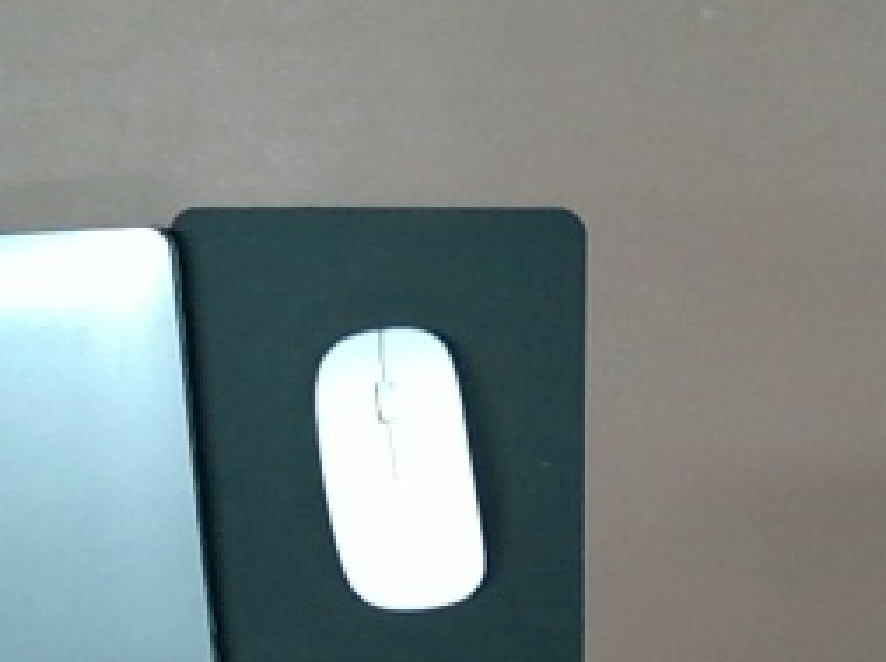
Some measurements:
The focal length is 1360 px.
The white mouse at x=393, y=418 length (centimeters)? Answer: 11.3 cm.
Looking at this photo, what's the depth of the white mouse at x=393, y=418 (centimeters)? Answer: 52.7 cm.
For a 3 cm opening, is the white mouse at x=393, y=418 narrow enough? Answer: No.
